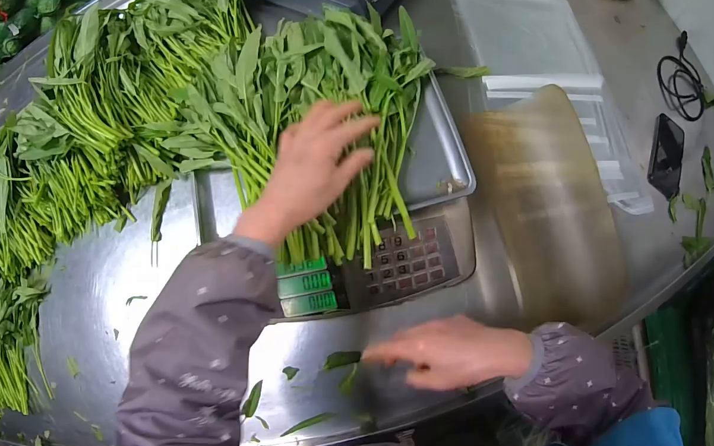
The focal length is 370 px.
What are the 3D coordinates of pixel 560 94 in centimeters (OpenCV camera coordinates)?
(31.8, -18.8, 47.2)

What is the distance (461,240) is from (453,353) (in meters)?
0.194

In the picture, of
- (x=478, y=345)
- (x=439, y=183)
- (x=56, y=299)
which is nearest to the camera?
(x=478, y=345)

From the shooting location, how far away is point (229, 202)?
43.8 cm

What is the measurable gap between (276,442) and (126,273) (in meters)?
0.373

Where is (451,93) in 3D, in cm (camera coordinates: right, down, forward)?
(16.5, -21.7, 58.2)

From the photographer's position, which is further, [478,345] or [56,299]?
[56,299]

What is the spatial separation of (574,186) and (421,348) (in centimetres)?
34.0

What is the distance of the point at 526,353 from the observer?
0.918 feet

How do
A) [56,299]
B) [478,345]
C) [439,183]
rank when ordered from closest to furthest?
[478,345] < [439,183] < [56,299]

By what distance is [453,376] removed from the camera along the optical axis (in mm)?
297

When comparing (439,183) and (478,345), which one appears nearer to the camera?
(478,345)

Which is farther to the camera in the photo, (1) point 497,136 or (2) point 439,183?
(1) point 497,136

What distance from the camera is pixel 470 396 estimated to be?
474 mm

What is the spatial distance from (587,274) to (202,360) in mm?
500

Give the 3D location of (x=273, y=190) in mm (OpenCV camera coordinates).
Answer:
(-72, -28, 310)

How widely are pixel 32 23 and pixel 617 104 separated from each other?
88.53 inches

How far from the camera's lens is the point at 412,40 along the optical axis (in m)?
0.455

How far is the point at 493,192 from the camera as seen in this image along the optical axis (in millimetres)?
540

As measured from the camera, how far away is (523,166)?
518mm

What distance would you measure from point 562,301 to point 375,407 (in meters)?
0.311

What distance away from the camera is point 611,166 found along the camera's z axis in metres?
0.519

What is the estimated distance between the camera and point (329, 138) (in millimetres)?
322
